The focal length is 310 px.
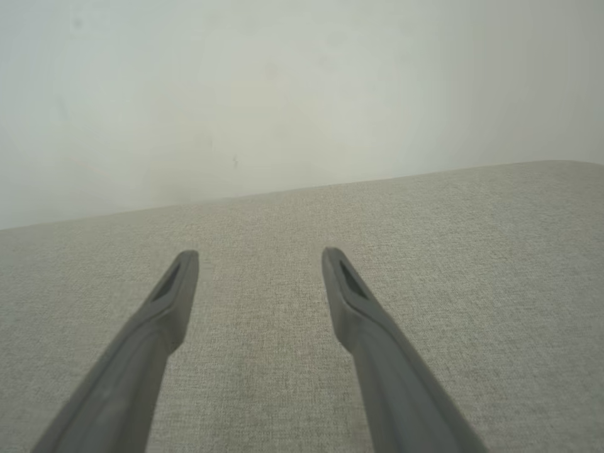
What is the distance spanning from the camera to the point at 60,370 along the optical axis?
0.170m

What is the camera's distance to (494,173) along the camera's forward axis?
1.256 feet

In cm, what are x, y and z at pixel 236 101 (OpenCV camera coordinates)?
(-10.4, -20.0, 50.3)

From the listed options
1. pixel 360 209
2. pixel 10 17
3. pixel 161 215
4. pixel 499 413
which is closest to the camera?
pixel 499 413

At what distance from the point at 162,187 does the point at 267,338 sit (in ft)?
1.577

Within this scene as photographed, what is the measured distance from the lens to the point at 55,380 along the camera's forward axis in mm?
165

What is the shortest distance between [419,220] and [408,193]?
6.9cm

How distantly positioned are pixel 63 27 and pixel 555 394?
683 millimetres

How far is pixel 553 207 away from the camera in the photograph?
0.940 feet

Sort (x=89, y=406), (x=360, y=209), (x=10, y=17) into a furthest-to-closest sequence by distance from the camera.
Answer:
(x=10, y=17) > (x=360, y=209) > (x=89, y=406)

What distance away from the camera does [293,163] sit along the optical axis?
551mm

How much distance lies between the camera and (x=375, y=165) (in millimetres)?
554

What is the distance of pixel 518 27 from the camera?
0.461 metres

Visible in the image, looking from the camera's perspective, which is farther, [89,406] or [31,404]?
[31,404]

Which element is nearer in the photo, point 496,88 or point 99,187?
point 496,88

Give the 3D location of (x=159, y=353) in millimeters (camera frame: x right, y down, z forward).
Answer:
(-35, 32, 72)

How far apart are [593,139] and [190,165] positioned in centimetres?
67.2

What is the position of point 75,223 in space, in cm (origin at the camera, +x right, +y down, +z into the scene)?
(-29.0, -0.5, 36.9)

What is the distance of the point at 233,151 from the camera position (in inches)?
21.27

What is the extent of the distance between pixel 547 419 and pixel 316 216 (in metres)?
0.222

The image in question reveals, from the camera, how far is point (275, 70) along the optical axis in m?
0.484

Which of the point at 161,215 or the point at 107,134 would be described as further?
the point at 107,134

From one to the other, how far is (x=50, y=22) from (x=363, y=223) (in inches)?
21.88
